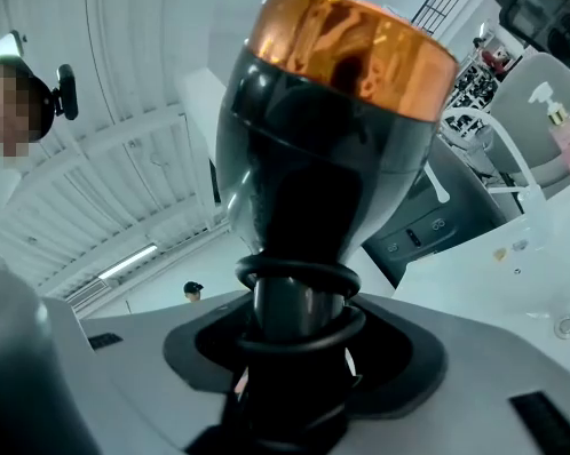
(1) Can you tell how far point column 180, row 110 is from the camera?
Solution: Approximately 1.42 meters.
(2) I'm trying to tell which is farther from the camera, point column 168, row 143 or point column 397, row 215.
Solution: Point column 168, row 143.
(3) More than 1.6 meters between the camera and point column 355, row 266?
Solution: No.
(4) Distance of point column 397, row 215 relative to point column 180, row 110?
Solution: Approximately 2.07 meters.
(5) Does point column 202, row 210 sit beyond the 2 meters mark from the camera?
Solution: Yes.
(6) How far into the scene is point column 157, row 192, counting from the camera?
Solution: Approximately 2.34 meters.
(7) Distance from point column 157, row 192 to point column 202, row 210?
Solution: Approximately 0.97 meters.
